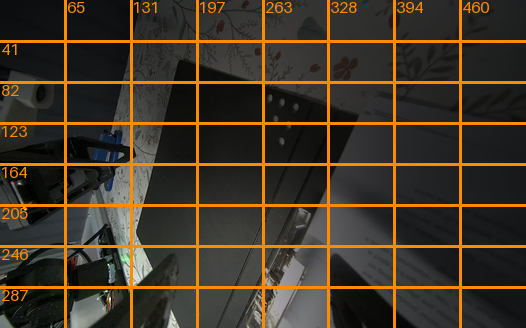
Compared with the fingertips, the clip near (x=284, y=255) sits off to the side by 2.8 centimeters to the right.
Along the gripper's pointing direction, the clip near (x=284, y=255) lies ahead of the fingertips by 4.4 centimeters.
